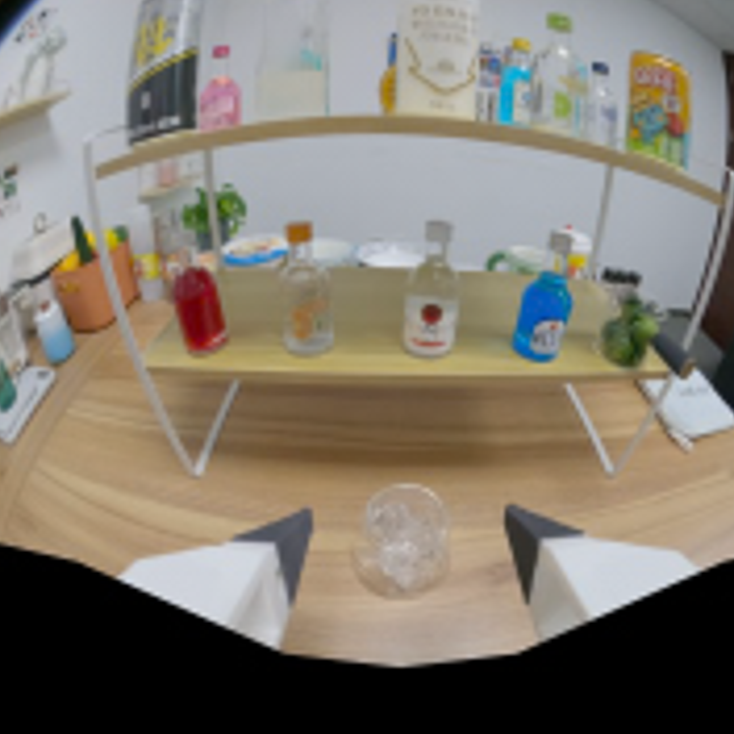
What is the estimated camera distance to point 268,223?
78.08 inches

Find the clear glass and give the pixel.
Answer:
[402,540]

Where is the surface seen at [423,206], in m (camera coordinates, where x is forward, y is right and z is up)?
(1.883, 0.304, 0.897)

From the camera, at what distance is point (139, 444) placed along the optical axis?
0.402m

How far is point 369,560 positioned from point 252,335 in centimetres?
20.9

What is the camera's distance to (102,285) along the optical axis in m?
0.584

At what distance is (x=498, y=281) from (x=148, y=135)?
0.374 m

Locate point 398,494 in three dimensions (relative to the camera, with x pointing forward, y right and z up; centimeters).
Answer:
(28.1, 2.4, -10.3)

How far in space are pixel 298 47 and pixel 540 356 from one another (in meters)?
0.277

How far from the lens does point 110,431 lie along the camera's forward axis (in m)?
0.412

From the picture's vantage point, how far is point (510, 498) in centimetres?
34.3

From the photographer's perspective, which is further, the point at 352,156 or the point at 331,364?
the point at 352,156

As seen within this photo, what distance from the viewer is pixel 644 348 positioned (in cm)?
23.6

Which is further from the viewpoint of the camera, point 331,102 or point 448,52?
point 331,102

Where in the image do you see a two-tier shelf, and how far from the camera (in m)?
(402,127), 0.159 m

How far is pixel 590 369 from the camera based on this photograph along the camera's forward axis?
25.5cm

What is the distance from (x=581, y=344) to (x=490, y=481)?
0.174 meters

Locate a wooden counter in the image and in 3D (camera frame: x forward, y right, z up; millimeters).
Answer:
[123, 477], at (355, -301, -140)

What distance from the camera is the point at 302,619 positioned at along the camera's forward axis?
25.1cm
